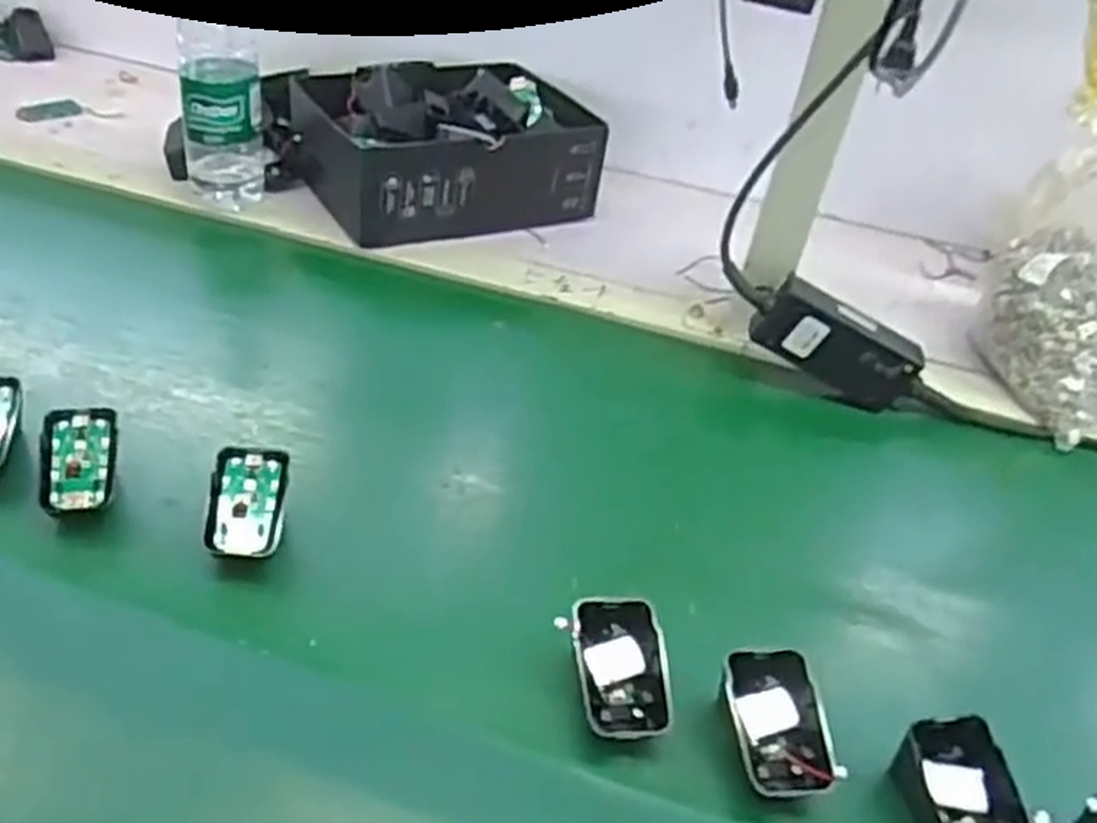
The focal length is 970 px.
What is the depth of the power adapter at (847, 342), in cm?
70.3
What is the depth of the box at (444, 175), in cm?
90.3
